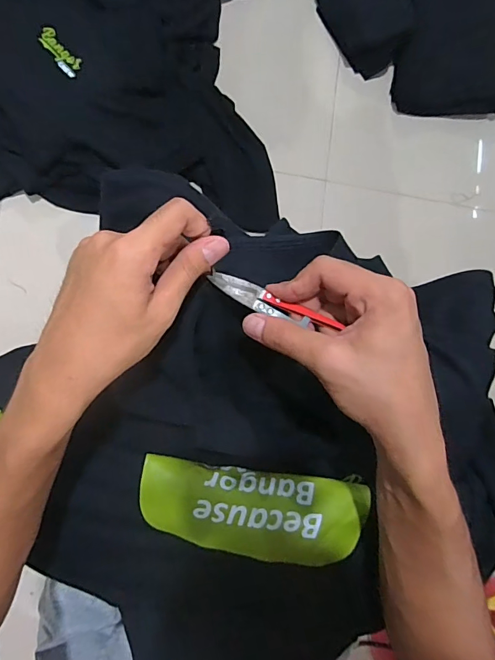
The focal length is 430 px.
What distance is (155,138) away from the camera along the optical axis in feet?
2.583

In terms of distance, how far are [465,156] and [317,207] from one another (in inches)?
14.44

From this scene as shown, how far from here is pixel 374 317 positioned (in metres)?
0.245

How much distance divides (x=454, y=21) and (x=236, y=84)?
492mm

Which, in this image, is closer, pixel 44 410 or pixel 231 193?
pixel 44 410

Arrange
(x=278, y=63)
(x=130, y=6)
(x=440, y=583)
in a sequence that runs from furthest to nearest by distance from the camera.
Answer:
1. (x=278, y=63)
2. (x=130, y=6)
3. (x=440, y=583)

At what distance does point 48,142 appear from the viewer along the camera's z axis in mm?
736

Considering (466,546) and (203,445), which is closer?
(466,546)

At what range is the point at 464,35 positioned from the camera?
2.956 ft

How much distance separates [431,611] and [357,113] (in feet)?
2.862

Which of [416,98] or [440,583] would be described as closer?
[440,583]

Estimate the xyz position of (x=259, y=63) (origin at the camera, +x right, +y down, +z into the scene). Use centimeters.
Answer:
(2.5, -53.5, 85.6)

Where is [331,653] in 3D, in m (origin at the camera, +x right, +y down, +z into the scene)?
(0.079, 0.305, 0.402)

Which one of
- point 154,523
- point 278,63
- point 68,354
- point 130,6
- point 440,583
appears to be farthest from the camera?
point 278,63

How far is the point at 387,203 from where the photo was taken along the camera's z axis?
874 mm

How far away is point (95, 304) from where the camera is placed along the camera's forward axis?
9.65 inches

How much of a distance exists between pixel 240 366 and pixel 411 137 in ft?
2.543

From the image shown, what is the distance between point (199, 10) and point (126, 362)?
2.722 ft

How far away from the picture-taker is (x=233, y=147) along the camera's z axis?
83.7 centimetres

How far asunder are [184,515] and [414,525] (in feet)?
0.594

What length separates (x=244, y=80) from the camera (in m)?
0.848

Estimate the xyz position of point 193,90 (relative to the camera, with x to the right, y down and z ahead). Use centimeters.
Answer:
(-10.3, -45.8, 81.5)

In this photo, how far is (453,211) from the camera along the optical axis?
0.884m
